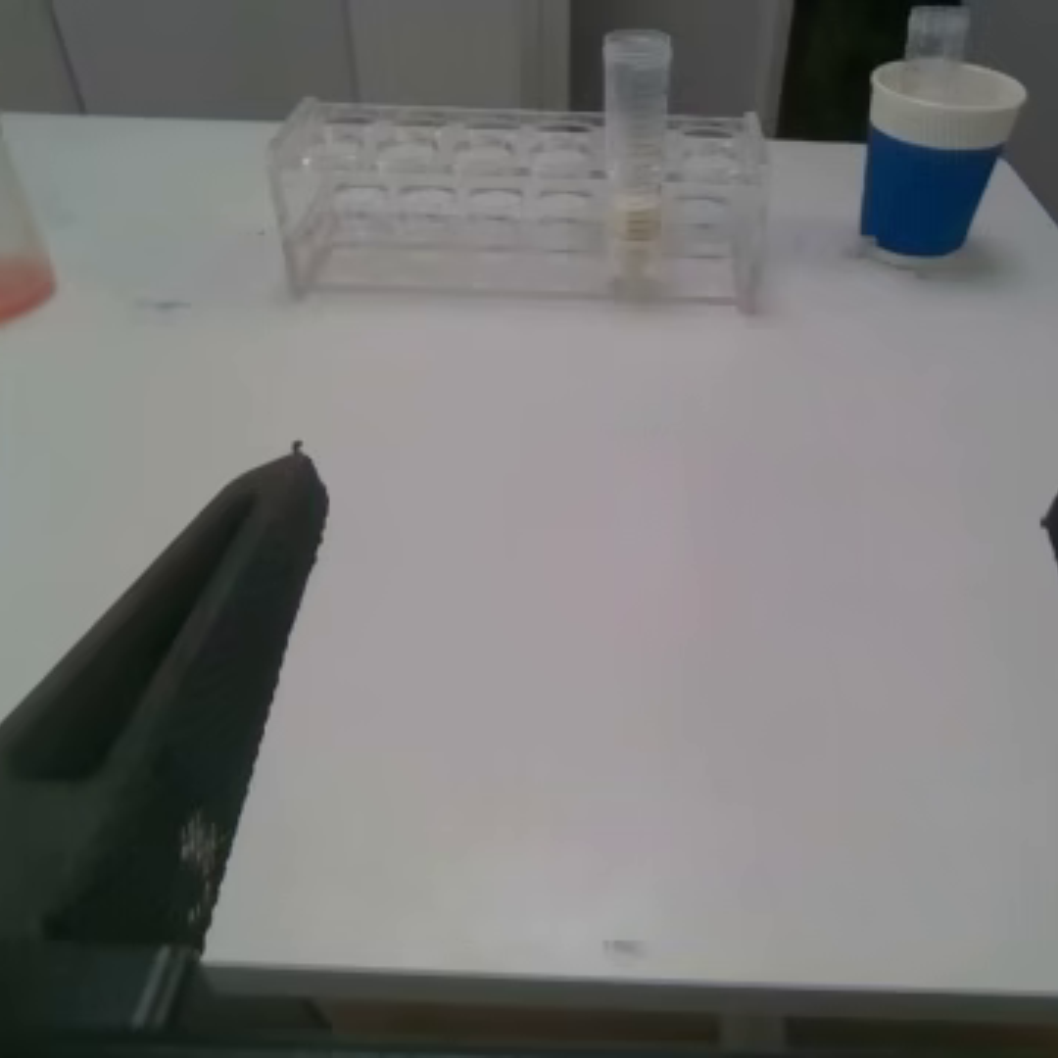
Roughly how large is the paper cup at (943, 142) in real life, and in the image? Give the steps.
Actual size ~ 9.6 cm
Edges: (934, 257), (950, 69)
Size in the image = sqrt((950 - 934)**2 + (257 - 69)**2) = 189 px
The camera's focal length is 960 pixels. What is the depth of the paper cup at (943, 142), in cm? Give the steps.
Distance = focal length * actual size / size in the image = 960 * 9.6 / 189 = 48.8 cm
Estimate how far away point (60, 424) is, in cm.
39.9
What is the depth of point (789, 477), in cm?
38.5
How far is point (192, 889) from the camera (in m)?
0.085
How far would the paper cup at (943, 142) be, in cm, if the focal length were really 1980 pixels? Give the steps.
Distance = focal length * actual size / size in the image = 1980 * 9.6 / 189 = 100.6 cm
